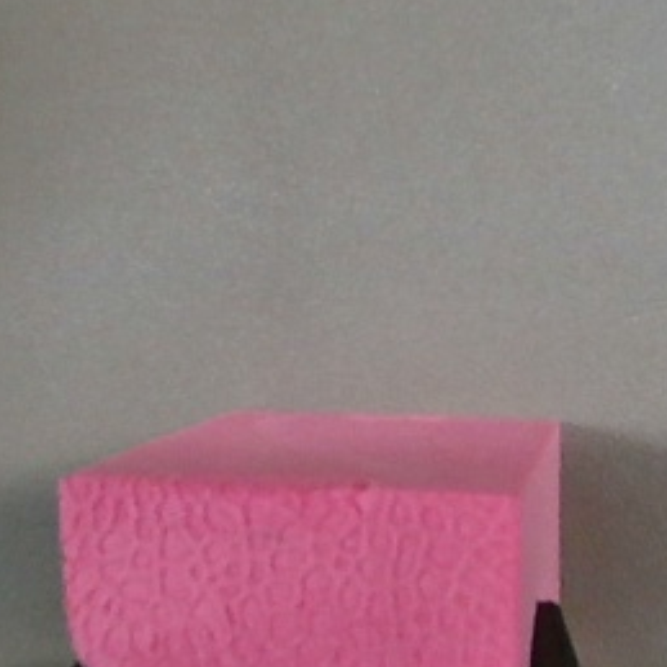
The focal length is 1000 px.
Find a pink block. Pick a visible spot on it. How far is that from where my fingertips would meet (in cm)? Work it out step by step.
Where the fingertips would meet: at (337, 645), depth ≈ 16.4 cm
Pink block: at (302, 593), depth ≈ 11.5 cm
Forward = object depth - fingertip depth = 11.5 - 16.4 = -4.9 cm
Right of the fingertips ≈ -0.1 cm
Down from the fingertips ≈ -2.4 cm
Total distance = √(forward² + right² + down²) = √((-4.9)² + (-0.1)² + (-2.4)²) = 5.5 cm
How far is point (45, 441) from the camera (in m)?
0.20
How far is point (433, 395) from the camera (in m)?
0.18
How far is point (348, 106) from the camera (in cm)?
17.9
